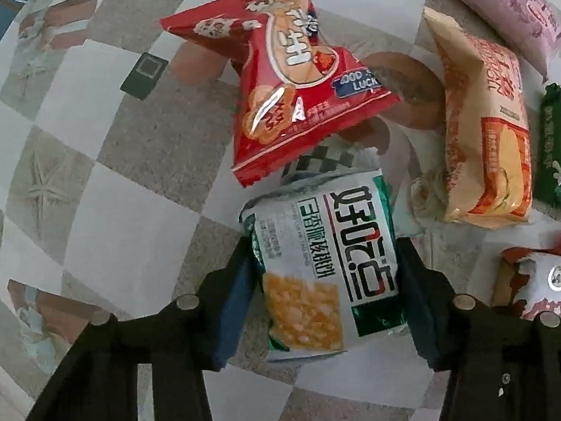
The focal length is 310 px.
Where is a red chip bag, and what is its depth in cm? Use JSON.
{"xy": [294, 83], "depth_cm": 9.9}
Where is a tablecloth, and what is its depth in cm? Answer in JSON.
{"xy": [90, 202], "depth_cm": 12.2}
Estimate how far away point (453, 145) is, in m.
0.127
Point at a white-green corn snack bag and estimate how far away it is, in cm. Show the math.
Pixel: (324, 262)
Edge pixels: (260, 277), (395, 251)
Span in the image = √((395 - 260)² + (277 - 251)²) = 137 px
True span ≈ 4.9 cm
Depth = focal length · true span / span in the image = 310 · 4.9 / 137 = 11.1 cm
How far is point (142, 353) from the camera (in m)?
0.061
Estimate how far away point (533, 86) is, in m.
0.160
